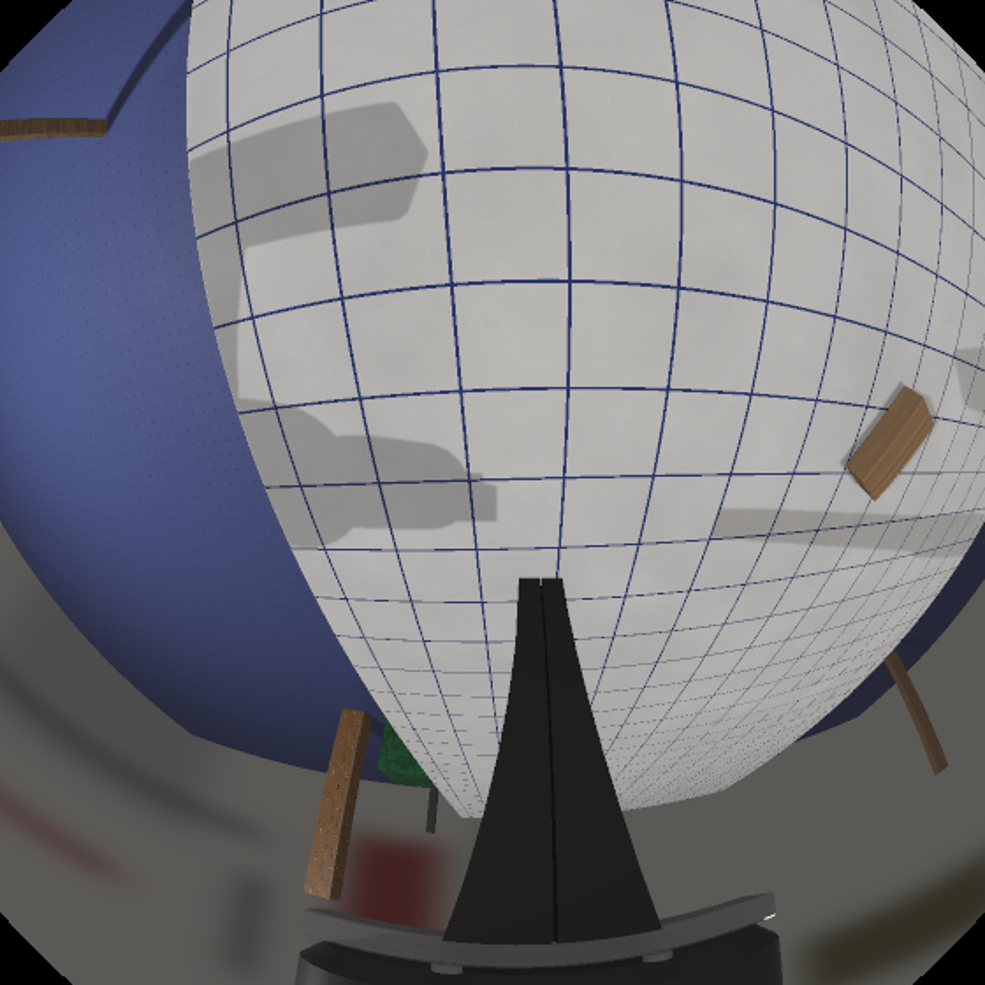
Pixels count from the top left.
how much do we shift the wrist sideways to center the fingers on the surface at column 635, row 523
No need to be exact. Answer: right 43 mm
how far is the hand from the block at column 890, row 444 at the finger tips
No need to be exact. Answer: 168 mm
Determine whether the gripper is lined up with the surface at column 431, row 474 to a tolerance of 20 mm. Answer: no
Sighting down the gripper, is the surface at column 322, row 449 within 40 mm of that line? Answer: no
how far till the fingertips are even with the surface at column 431, row 474
No need to be exact. Answer: 42 mm
